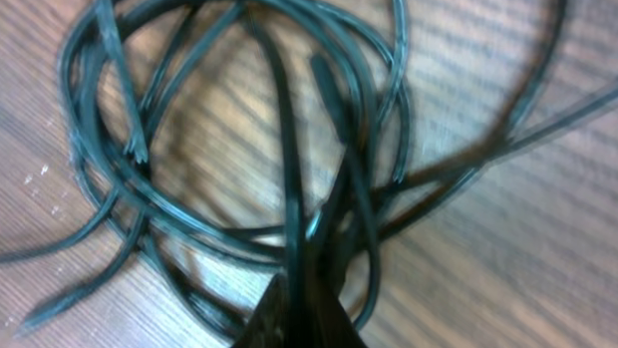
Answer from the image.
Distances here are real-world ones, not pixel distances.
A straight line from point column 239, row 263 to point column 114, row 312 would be 7.1 centimetres long.
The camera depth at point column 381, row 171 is 12.8 centimetres.
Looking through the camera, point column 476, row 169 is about 12.2 centimetres away.
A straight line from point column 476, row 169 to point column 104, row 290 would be 17.5 centimetres long.
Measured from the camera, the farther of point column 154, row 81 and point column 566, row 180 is point column 154, row 81.
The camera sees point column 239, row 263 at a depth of 14.0 centimetres.
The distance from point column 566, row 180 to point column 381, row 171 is 6.6 centimetres.
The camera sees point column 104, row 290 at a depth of 15.4 centimetres.
